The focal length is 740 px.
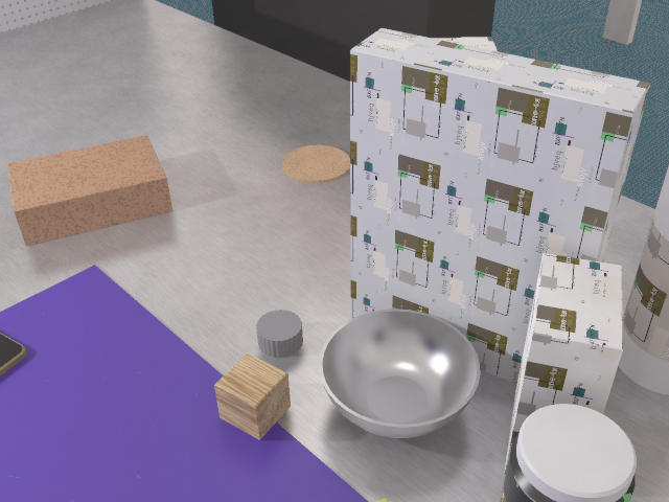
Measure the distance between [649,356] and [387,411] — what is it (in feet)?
0.776

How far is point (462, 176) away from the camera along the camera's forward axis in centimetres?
58.6

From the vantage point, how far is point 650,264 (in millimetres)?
620

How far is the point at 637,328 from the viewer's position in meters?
0.655

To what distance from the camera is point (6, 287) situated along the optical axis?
80.1cm

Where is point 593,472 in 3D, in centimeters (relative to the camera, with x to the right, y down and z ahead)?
(16.2, 13.8, 46.3)

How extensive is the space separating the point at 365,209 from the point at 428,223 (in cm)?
6.1

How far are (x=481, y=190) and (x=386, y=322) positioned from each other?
0.560 ft

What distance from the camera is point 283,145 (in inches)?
40.60

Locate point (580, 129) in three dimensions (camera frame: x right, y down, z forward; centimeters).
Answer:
(17.0, -8.4, 51.4)

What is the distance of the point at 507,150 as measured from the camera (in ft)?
1.813

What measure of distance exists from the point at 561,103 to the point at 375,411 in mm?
306

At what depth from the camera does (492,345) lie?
669 millimetres

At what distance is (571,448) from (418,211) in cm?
23.5

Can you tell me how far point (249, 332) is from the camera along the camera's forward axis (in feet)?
2.429

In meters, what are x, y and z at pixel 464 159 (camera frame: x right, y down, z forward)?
(0.101, -0.071, 0.577)

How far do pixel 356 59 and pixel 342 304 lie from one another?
0.281 metres

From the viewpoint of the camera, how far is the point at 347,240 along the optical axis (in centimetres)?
85.8
